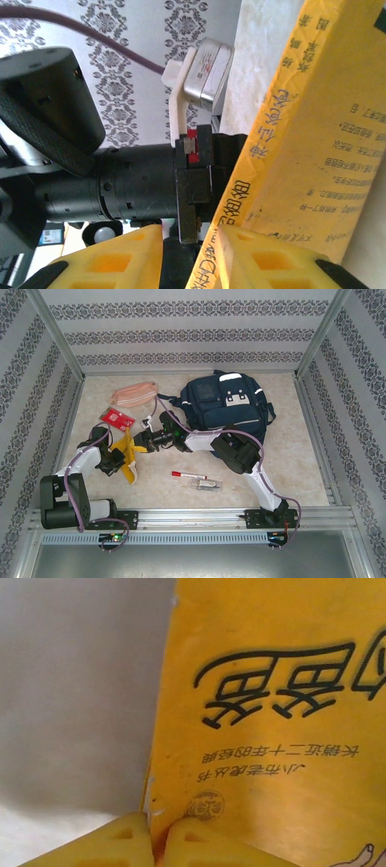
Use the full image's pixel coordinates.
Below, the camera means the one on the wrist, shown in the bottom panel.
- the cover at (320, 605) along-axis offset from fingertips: 1.0 cm.
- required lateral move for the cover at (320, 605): Right.
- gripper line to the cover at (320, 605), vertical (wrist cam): 5.4 cm up.
